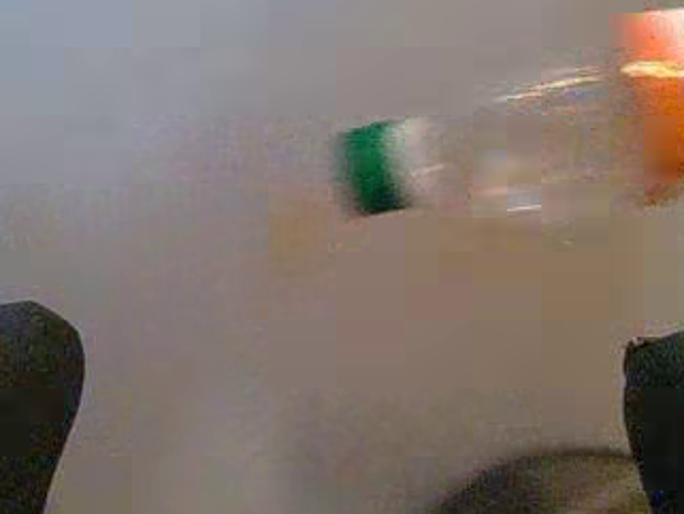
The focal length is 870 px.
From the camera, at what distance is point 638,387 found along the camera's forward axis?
102 millimetres

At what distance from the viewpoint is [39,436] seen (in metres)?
0.09

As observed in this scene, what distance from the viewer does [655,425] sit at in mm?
97

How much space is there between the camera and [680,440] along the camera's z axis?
9.1 cm

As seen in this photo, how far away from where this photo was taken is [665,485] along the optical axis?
0.10 metres

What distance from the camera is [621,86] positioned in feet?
0.78

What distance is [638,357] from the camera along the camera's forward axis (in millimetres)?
104

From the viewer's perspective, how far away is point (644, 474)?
0.333ft
